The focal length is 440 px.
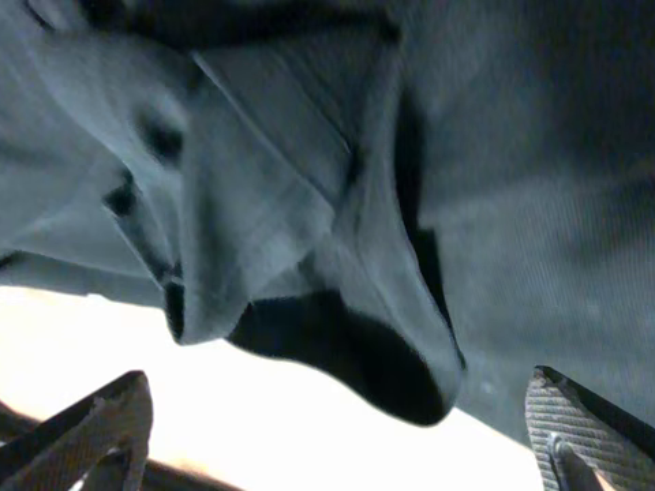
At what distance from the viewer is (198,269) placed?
4.69 inches

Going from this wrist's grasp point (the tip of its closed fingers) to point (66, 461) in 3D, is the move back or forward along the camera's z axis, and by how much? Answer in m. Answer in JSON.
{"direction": "back", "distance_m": 0.024}

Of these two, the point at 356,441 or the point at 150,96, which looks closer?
the point at 150,96

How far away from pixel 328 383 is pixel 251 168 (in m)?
0.134

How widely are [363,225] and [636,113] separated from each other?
0.073 metres

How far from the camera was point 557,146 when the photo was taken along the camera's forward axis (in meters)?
0.108

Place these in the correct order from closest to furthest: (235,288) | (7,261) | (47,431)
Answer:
(47,431) < (235,288) < (7,261)

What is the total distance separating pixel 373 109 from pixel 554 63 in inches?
1.72

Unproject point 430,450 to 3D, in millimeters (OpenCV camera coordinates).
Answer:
(51, 101, 216)

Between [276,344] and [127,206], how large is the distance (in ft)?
0.231

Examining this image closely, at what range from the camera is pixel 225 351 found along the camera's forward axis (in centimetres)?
22.5

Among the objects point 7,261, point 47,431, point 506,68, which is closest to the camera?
point 47,431

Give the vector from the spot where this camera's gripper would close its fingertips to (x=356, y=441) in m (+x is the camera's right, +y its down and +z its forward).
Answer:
(0.014, 0.067, 0.135)

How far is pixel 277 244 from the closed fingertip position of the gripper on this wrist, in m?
0.051

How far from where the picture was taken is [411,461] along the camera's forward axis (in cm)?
22.5

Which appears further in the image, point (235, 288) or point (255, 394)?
point (255, 394)

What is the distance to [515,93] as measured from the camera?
10.6cm

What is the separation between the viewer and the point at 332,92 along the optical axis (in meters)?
0.110

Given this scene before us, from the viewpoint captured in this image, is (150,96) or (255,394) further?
(255,394)

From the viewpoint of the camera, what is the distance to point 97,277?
0.197m

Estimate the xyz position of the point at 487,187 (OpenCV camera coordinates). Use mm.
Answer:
(43, -15, 117)

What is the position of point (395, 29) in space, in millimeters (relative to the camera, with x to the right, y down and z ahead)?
(17, -53, 108)

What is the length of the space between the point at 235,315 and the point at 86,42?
0.081m

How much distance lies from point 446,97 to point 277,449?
0.722ft

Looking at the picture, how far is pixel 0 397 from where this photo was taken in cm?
33.5

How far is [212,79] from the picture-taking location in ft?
0.336

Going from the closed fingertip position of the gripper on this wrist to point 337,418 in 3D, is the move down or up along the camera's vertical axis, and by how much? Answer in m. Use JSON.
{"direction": "down", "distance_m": 0.053}
